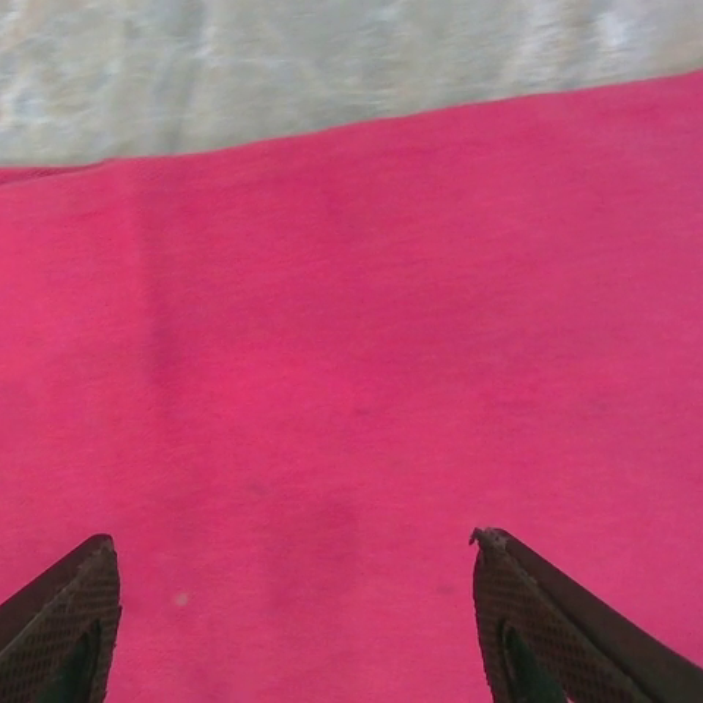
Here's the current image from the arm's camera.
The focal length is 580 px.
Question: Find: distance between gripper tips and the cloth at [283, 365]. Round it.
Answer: Approx. 4 inches.

